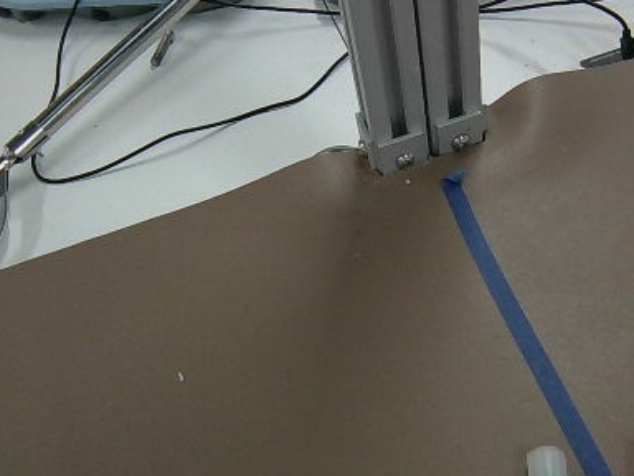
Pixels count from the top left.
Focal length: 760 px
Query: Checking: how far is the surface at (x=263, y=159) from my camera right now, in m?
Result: Somewhere near 0.617 m.
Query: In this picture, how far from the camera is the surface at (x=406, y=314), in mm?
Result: It's about 369 mm away.
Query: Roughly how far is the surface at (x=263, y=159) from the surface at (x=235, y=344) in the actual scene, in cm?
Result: Around 26.5 cm, point to point.
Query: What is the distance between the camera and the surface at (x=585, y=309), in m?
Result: Roughly 0.350 m from the viewpoint.
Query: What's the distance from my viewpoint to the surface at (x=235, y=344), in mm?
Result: 378 mm.
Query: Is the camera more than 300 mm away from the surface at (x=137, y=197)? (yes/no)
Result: yes
